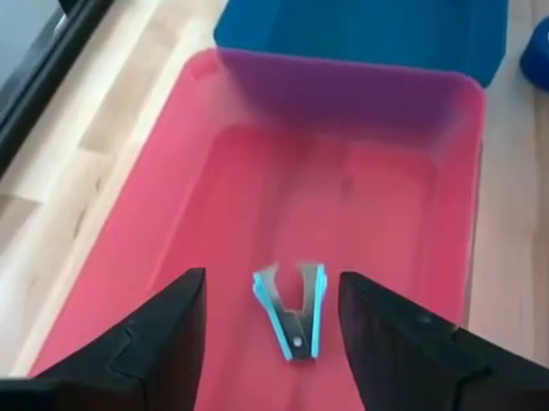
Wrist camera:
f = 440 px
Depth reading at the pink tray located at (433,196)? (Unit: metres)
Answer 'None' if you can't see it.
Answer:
Approximately 0.30 m.
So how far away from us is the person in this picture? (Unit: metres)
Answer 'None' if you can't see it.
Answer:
None
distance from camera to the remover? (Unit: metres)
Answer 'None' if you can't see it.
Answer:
Approximately 0.26 m.
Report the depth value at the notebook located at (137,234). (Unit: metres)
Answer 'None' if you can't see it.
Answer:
None
